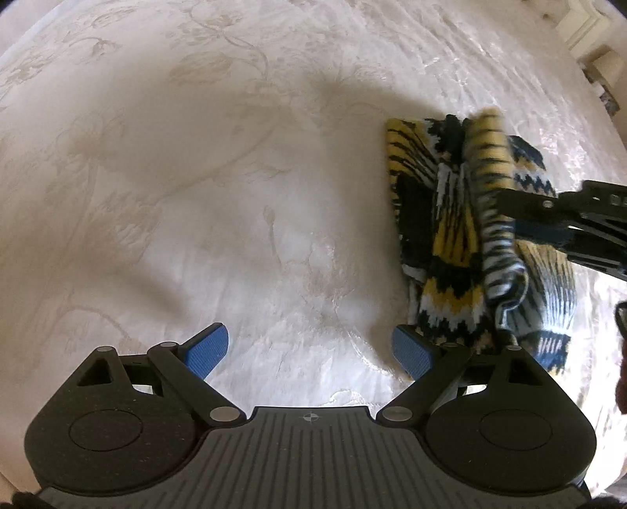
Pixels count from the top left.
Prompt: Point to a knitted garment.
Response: [454, 243]

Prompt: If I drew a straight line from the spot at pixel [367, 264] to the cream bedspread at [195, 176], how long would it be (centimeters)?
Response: Around 13.1 cm.

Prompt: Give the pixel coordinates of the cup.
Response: I can't find the cup in this picture.

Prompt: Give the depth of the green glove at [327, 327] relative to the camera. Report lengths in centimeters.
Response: I can't answer that: there isn't a green glove in the photo.

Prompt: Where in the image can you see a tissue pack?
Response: This image doesn't seem to have a tissue pack in it.

